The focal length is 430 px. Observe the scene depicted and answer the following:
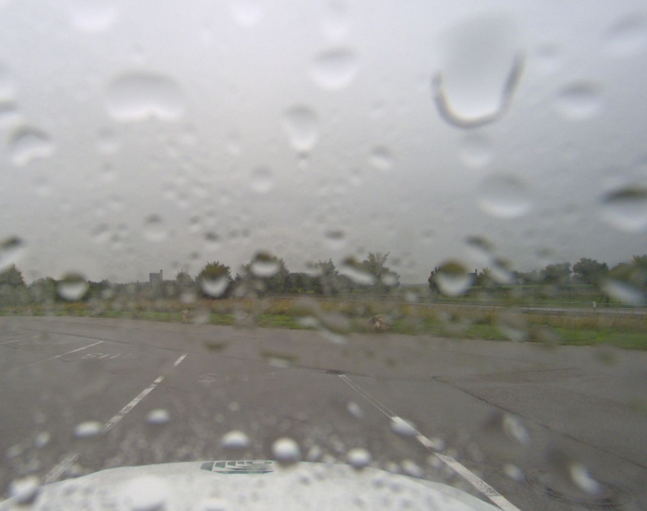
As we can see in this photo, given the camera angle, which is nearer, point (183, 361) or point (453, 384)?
point (453, 384)

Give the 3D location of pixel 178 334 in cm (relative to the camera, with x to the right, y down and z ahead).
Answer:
(-578, 310, 1646)

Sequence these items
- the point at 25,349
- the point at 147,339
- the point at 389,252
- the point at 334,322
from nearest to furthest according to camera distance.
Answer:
the point at 25,349 → the point at 147,339 → the point at 334,322 → the point at 389,252

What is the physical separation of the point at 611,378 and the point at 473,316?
351 inches

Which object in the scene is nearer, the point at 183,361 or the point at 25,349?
the point at 183,361

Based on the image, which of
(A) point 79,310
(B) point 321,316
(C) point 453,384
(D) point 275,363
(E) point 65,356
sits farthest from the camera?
(A) point 79,310

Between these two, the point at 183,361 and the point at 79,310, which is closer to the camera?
the point at 183,361

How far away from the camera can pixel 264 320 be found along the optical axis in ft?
66.7

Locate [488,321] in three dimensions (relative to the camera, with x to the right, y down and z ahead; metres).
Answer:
(5.57, 2.34, 16.63)

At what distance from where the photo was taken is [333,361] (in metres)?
10.1

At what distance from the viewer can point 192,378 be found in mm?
8004

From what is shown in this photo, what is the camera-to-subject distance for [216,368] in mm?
9120

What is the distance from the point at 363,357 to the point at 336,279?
69.5m

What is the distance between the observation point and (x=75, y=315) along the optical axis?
3007 cm

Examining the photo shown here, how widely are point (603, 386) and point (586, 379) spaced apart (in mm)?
423

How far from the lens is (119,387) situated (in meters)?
6.97

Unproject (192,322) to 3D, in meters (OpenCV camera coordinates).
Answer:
(-6.88, 3.43, 21.83)

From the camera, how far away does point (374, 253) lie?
68023mm

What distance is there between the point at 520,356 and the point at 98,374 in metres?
9.11

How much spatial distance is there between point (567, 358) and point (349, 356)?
441 cm

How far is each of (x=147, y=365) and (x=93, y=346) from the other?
15.2 ft

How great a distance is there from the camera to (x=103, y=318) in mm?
27373

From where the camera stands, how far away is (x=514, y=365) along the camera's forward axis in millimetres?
9375
